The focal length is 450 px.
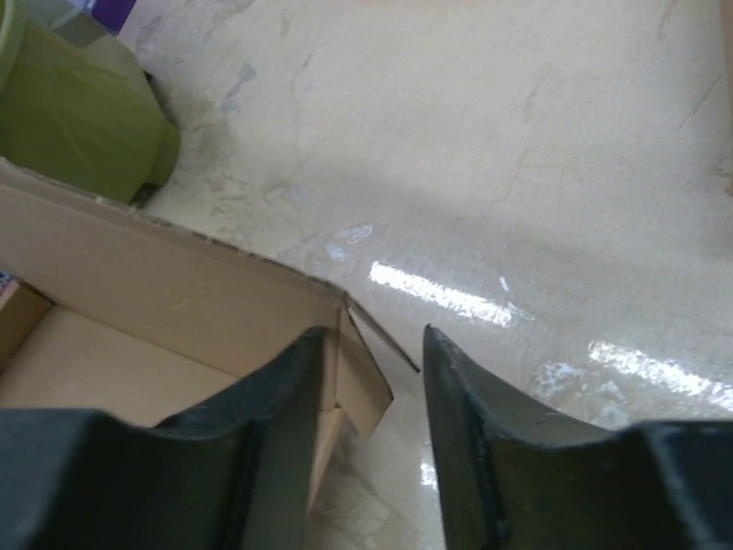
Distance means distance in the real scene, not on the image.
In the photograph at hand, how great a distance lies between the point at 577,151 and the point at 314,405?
0.722 ft

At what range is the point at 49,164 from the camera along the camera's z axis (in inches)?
15.29

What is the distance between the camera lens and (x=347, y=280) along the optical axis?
1.049 ft

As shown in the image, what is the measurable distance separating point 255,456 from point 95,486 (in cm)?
3.3

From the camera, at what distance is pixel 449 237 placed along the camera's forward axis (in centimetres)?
28.7

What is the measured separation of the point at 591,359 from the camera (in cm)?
22.7

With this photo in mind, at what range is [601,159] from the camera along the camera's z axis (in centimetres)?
25.0

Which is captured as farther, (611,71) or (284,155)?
(284,155)

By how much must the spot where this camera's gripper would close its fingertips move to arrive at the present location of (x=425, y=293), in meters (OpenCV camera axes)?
(0.033, -0.010, 0.136)

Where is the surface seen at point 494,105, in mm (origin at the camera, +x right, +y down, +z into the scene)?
(78, -116, 295)

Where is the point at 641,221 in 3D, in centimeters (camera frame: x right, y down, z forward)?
(13.8, -3.1, 23.2)

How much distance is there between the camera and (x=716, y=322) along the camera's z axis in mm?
205

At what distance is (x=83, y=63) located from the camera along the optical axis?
38.8 cm

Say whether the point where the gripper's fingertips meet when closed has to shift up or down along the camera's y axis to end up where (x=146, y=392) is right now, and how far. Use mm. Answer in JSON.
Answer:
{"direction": "down", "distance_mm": 47}

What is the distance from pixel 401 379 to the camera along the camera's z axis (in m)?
0.278

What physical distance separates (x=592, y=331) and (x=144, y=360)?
0.839 ft

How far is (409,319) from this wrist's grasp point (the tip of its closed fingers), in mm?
139

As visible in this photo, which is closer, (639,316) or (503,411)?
(503,411)

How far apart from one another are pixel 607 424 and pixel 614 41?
21.8 centimetres

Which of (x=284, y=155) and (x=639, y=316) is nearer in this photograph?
(x=639, y=316)

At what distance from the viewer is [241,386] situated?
9.3 centimetres

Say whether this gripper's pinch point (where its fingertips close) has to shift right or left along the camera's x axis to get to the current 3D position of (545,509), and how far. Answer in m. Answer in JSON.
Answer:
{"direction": "right", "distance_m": 0.020}

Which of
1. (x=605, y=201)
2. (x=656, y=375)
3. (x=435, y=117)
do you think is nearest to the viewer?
(x=656, y=375)

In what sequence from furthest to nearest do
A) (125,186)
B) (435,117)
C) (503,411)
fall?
(125,186) → (435,117) → (503,411)

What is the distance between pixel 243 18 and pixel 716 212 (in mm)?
479

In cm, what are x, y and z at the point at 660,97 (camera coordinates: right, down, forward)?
(15.5, -10.0, 24.2)

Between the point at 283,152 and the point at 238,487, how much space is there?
0.366 m
